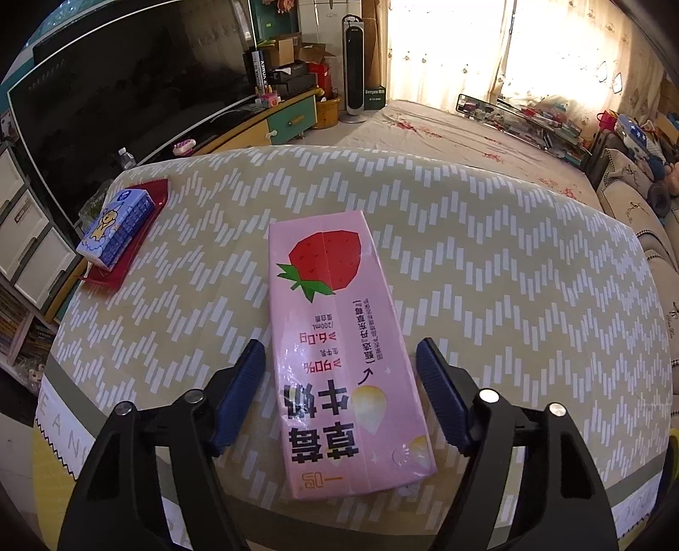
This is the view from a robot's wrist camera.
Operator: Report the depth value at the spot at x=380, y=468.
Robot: Estimated at 66 mm.
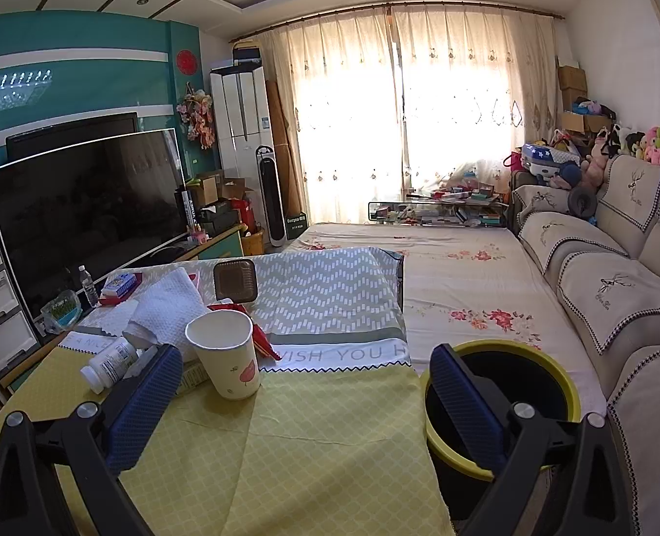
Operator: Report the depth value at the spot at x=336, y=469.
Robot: Estimated at 214 mm.
